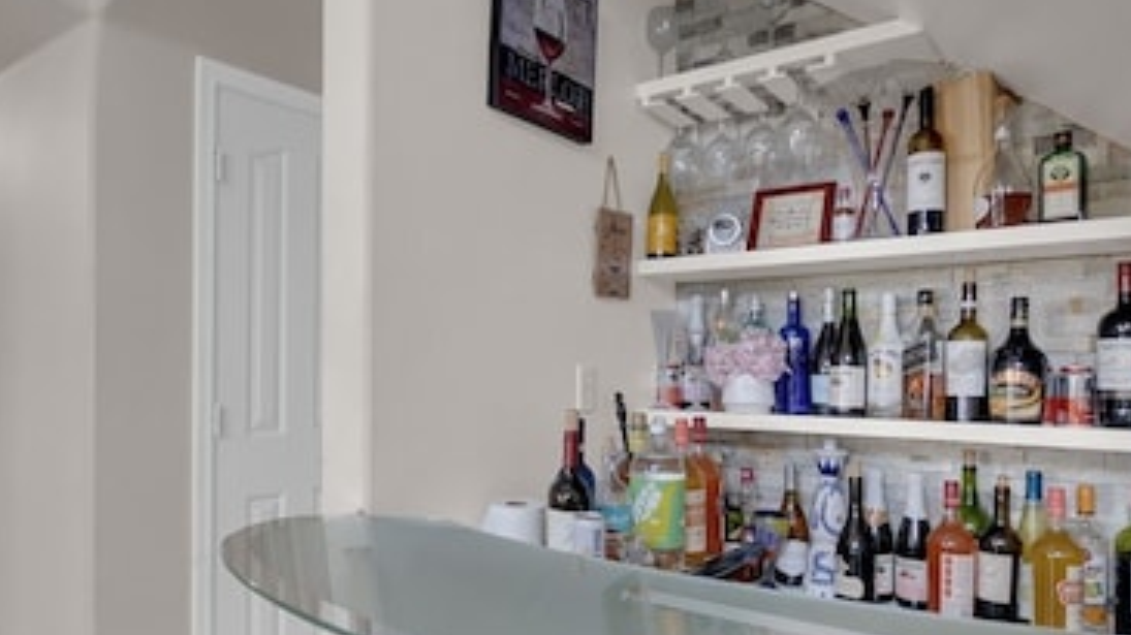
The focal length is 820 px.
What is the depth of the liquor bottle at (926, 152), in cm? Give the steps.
Opposite edges: (926, 87), (925, 235)
True size ~ 29.7 cm
Size in the image = sqrt((926 - 925)**2 + (235 - 87)**2) = 148 px
Depth = focal length * true size / size in the image = 820 * 29.7 / 148 = 164.6 cm
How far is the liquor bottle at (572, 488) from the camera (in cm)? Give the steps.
Opposite edges: (579, 413), (564, 549)
True size ~ 27.6 cm
Size in the image = sqrt((579 - 564)**2 + (549 - 413)**2) = 137 px
Depth = focal length * true size / size in the image = 820 * 27.6 / 137 = 165.2 cm
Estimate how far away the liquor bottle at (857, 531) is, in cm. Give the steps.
Opposite edges: (857, 475), (854, 600)
True size ~ 26.8 cm
Size in the image = sqrt((857 - 854)**2 + (600 - 475)**2) = 125 px
Depth = focal length * true size / size in the image = 820 * 26.8 / 125 = 175.8 cm
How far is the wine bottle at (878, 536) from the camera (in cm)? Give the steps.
Opposite edges: (877, 469), (884, 603)
True size ~ 28.7 cm
Size in the image = sqrt((884 - 877)**2 + (603 - 469)**2) = 134 px
Depth = focal length * true size / size in the image = 820 * 28.7 / 134 = 175.6 cm
